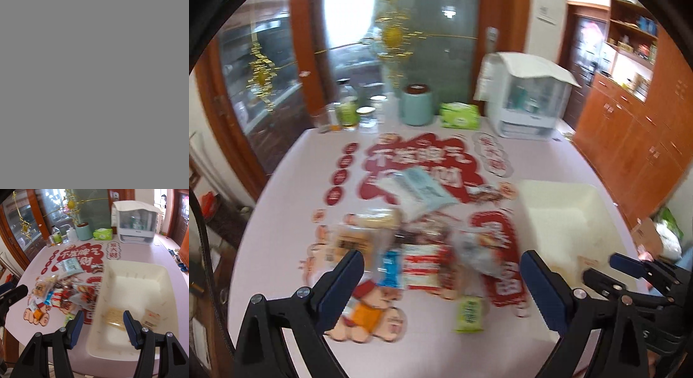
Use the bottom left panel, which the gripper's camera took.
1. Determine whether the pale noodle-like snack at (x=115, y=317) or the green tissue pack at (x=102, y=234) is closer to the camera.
The pale noodle-like snack
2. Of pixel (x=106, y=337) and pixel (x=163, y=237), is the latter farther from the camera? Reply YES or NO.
YES
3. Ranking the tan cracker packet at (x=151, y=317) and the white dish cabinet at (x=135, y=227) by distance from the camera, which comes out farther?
The white dish cabinet
